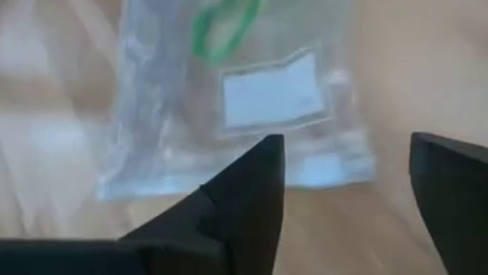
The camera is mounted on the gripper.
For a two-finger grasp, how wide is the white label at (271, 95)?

Somewhere near 2.4cm.

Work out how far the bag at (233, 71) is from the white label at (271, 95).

About 2.7cm, straight-line.

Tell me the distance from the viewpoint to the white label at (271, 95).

The white label at (271, 95) sits about 17.8cm away.

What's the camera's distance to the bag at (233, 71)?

About 19.5cm.

